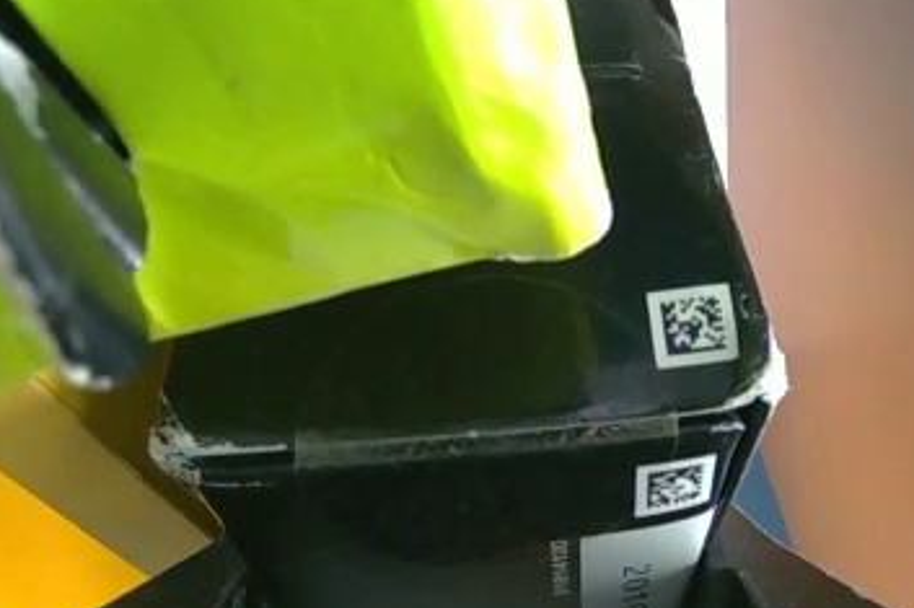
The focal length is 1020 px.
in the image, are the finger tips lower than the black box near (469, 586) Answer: no
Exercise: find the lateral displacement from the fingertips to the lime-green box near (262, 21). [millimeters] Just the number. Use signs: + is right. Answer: -10
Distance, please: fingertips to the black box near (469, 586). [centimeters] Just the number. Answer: 5.1
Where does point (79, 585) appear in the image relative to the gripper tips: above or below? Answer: below
